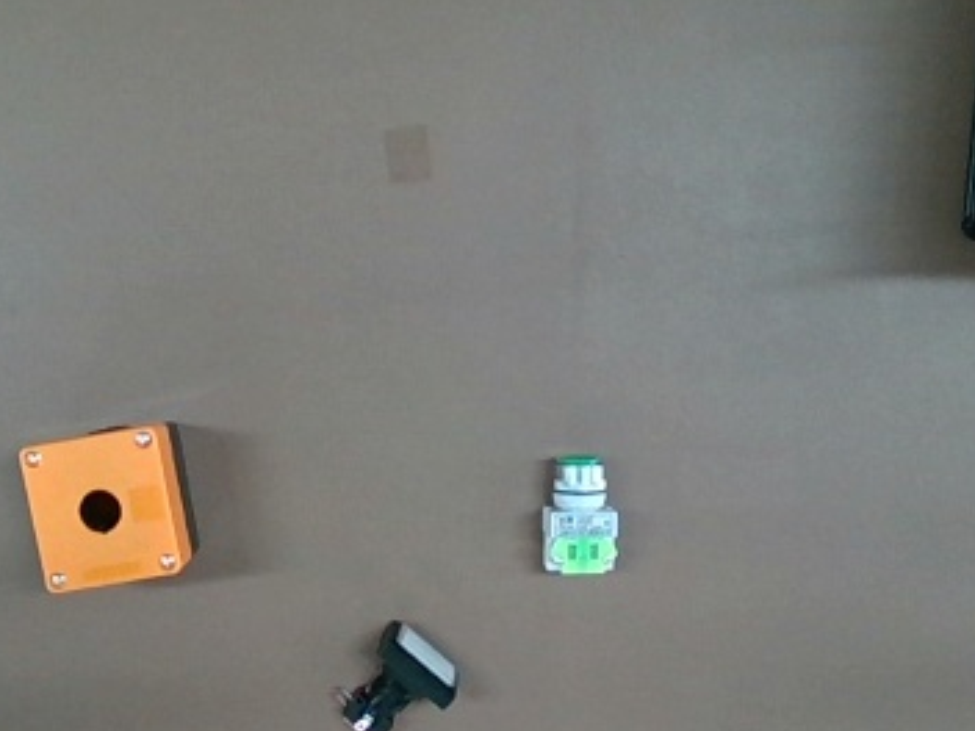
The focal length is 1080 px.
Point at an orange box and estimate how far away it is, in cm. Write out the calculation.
Position in the image: (114, 519)
Edges: (35, 521), (185, 495)
Size in the image = sqrt((185 - 35)^2 + (521 - 495)^2) = 152 px
True size ≈ 7.7 cm
Depth = focal length * true size / size in the image = 1080 * 7.7 / 152 = 54.7 cm
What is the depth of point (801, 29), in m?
0.58
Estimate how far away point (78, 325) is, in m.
0.60
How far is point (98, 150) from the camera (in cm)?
58.5
